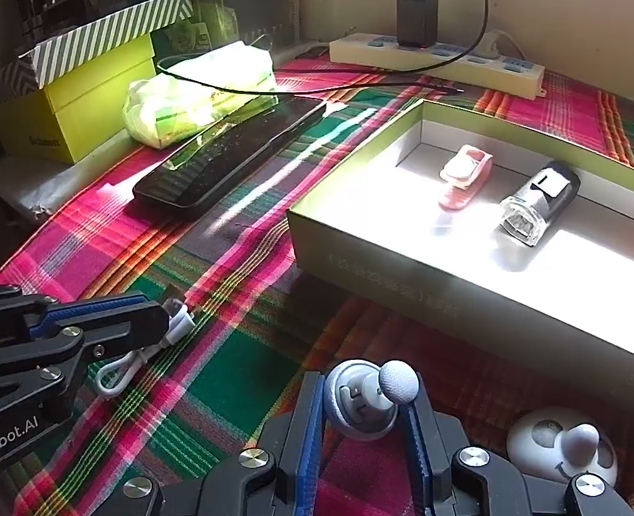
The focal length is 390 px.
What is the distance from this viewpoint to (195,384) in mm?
152

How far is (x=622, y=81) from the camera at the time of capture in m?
0.348

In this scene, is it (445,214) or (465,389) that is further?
(445,214)

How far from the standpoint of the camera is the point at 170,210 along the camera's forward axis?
0.237 metres

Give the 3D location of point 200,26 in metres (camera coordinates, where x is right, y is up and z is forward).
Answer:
(-0.164, 0.314, 0.438)

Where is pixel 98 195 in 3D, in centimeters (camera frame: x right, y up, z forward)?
(-18.0, 5.3, 27.8)

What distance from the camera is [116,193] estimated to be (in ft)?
0.902

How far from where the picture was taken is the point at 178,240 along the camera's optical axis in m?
0.221

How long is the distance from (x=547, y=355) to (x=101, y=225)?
0.918ft

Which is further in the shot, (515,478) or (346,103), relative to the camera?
(346,103)

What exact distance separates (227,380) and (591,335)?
0.459 feet

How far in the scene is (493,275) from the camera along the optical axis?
172mm

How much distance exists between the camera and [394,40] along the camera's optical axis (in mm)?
425

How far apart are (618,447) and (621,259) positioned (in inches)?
4.41

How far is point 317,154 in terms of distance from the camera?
26.8cm

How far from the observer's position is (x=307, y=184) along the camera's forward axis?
246mm

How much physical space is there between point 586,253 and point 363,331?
0.133m

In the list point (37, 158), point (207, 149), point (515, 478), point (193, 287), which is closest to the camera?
point (515, 478)

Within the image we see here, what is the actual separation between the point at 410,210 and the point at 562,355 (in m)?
0.119

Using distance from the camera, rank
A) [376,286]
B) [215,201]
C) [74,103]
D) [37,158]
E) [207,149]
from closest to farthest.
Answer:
1. [376,286]
2. [215,201]
3. [207,149]
4. [74,103]
5. [37,158]

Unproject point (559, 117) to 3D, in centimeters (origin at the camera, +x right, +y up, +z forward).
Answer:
(23.2, 14.3, 30.5)

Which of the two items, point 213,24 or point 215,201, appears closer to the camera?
point 215,201

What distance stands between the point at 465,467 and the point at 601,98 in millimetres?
489
